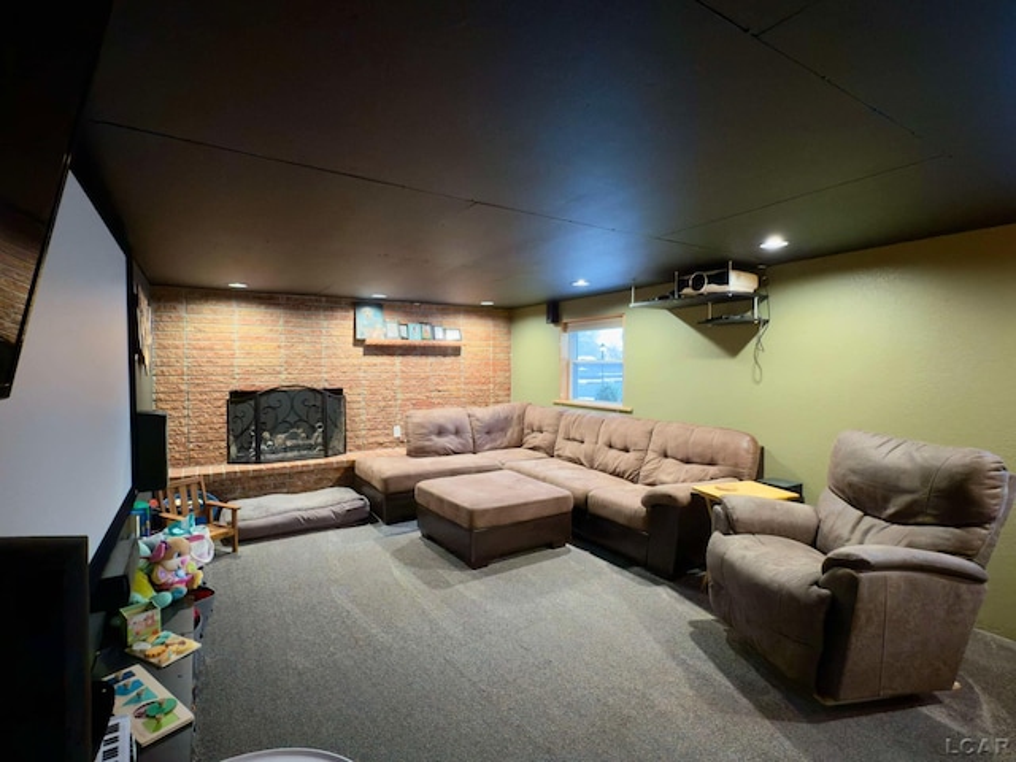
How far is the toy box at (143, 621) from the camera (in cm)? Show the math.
Edges: (122, 624), (161, 617)
True size ≈ 14.7 cm
Apparent size = √((161 − 122)² + (624 − 617)²) = 40 px
Focal length ≈ 500 px
Depth = focal length × true size ÷ apparent size = 500 × 14.7 ÷ 40 = 183.8 cm
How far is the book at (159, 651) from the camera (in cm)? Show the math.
Edges: (126, 650), (200, 643)
True size ≈ 26.9 cm
Apparent size = √((200 − 126)² + (650 − 643)²) = 74 px
Depth = focal length × true size ÷ apparent size = 500 × 26.9 ÷ 74 = 181.8 cm
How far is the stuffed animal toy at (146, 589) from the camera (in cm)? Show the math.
Edges: (129, 599), (173, 599)
True size ≈ 19.3 cm
Apparent size = 173 − 129 = 44 px
Depth = focal length × true size ÷ apparent size = 500 × 19.3 ÷ 44 = 219.3 cm
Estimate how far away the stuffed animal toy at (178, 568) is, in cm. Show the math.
Edges: (160, 540), (183, 595)
True size ≈ 28.2 cm
Apparent size = √((183 − 160)² + (595 − 540)²) = 60 px
Depth = focal length × true size ÷ apparent size = 500 × 28.2 ÷ 60 = 235.0 cm
